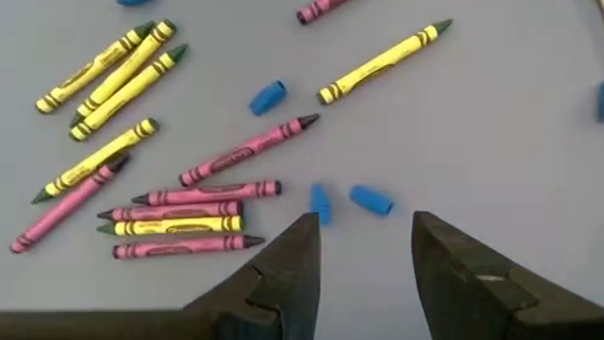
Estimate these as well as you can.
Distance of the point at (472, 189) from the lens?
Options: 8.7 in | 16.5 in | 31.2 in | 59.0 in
8.7 in
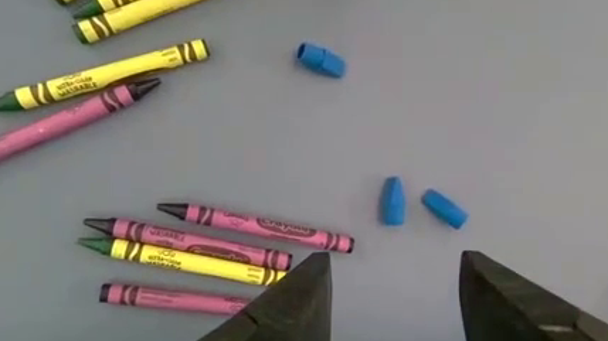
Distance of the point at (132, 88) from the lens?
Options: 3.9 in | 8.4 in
8.4 in
